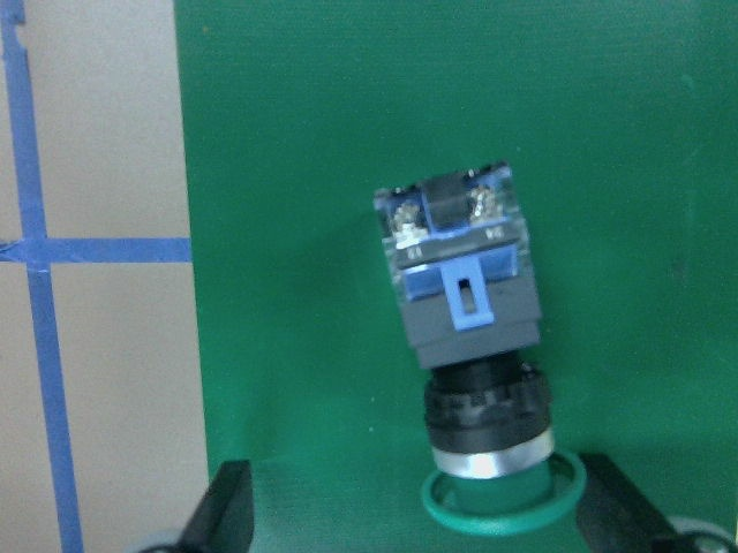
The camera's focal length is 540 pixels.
To reach the end green button at pixel (466, 298), the hand has to go right.
